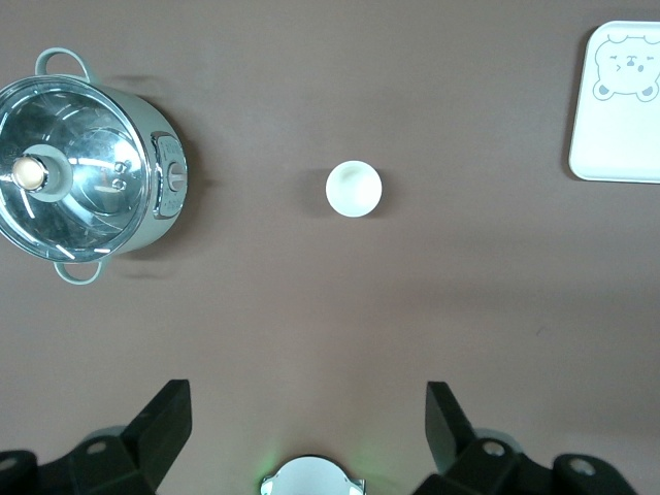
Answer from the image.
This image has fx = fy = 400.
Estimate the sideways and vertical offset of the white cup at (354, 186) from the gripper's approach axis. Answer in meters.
right 0.039 m; up 0.120 m
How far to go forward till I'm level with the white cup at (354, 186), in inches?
16.3 in
